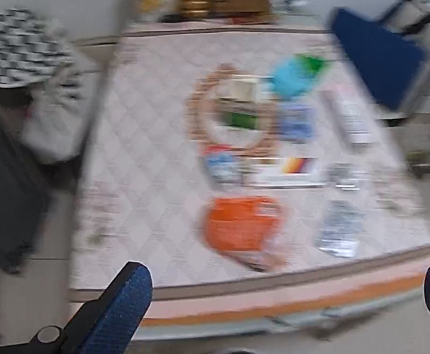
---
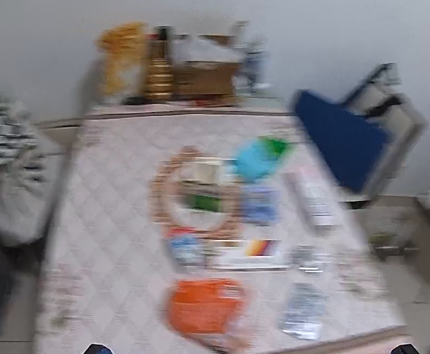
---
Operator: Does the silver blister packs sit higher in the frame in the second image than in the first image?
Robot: no
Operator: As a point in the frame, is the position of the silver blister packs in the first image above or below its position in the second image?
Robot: above
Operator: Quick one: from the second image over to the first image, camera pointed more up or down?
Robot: down
